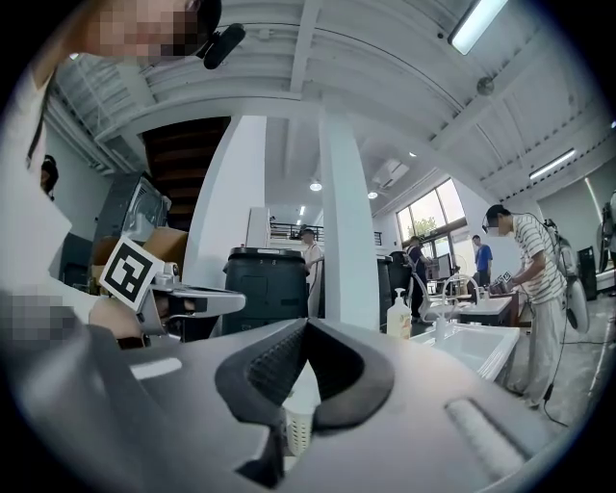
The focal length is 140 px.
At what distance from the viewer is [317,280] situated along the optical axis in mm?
1253

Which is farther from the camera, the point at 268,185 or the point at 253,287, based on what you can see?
the point at 268,185

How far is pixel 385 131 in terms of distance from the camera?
1254 millimetres

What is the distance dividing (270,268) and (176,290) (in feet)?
2.478

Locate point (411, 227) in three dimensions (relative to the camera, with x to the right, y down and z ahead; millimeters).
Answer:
(4727, -824, 5772)

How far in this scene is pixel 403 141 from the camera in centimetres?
132.9

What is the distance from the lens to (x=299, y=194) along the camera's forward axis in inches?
242.94

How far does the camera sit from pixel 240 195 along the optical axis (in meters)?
1.486

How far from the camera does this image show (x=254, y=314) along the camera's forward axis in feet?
2.615

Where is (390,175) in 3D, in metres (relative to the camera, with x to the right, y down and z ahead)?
(3.369, -2.854, 5.121)

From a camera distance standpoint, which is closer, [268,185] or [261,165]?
[261,165]

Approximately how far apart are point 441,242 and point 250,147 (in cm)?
678.4

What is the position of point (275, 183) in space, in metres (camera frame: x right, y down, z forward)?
(-1.357, -2.677, 5.882)

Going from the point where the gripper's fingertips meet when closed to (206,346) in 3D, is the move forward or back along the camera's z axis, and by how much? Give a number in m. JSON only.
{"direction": "back", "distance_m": 0.049}

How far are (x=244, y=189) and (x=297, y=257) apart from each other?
1.278m

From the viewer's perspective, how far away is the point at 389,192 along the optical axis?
586.5cm

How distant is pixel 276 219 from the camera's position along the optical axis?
245.91 inches

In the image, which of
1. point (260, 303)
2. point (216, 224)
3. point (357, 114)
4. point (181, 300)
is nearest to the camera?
point (181, 300)

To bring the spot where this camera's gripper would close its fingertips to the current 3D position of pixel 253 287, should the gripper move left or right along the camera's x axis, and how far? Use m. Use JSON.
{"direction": "left", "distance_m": 0.320}

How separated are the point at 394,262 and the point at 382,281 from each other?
0.450m

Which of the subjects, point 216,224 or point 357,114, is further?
point 357,114

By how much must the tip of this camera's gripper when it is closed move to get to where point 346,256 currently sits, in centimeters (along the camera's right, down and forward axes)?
(19.1, -0.3, 55.5)

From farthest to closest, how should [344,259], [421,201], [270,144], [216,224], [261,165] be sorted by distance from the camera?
[421,201] > [270,144] > [261,165] > [216,224] > [344,259]

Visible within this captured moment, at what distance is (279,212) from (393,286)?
18.687ft

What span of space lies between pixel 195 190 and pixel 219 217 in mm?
1304

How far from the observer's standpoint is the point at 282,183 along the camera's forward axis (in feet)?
19.526

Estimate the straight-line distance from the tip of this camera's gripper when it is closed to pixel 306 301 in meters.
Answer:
0.904
